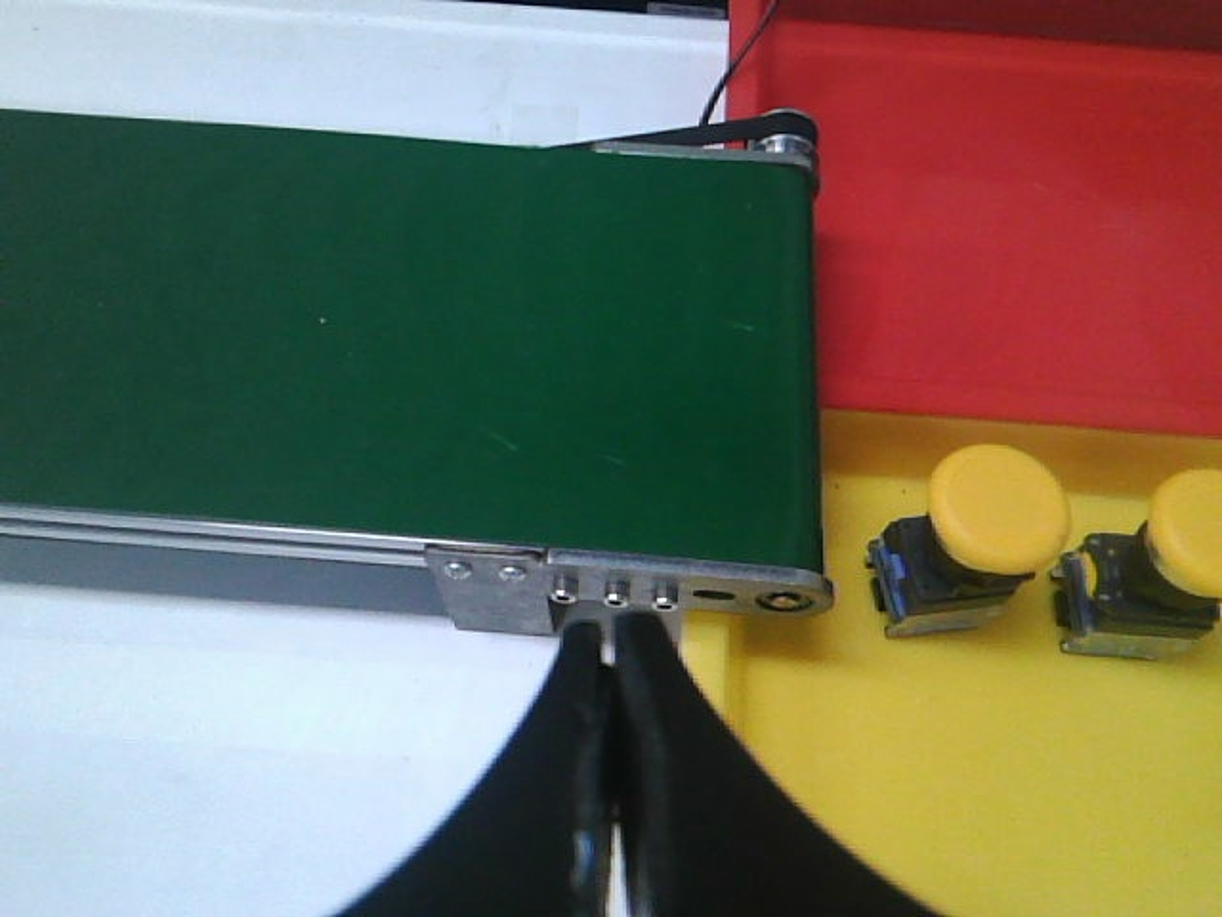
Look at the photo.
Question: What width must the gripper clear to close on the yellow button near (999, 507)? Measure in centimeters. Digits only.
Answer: 3.7

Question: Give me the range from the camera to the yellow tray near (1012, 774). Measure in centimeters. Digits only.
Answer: 29.7

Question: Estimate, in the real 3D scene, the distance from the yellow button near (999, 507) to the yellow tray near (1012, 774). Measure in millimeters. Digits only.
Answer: 97

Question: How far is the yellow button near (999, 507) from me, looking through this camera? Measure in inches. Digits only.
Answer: 10.2

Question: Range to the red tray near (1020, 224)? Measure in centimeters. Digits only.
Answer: 40.5

